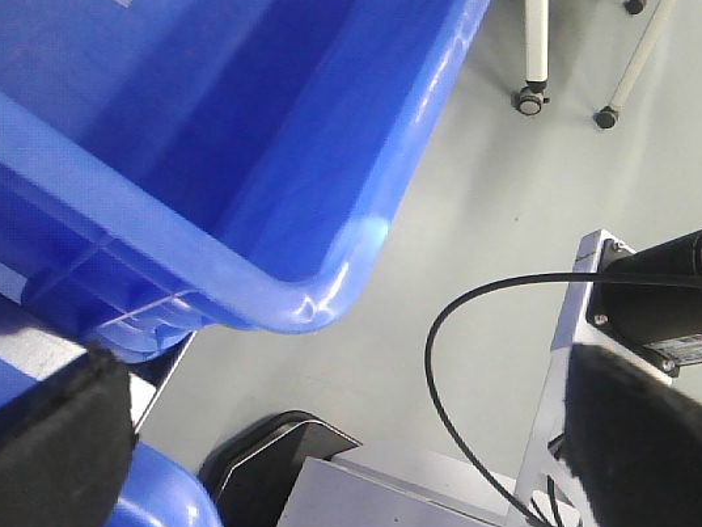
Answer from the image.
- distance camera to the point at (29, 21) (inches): 12.2
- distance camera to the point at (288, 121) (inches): 14.5
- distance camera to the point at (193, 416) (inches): 39.8
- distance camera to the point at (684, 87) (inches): 78.0
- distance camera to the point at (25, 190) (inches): 7.0
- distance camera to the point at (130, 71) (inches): 13.1
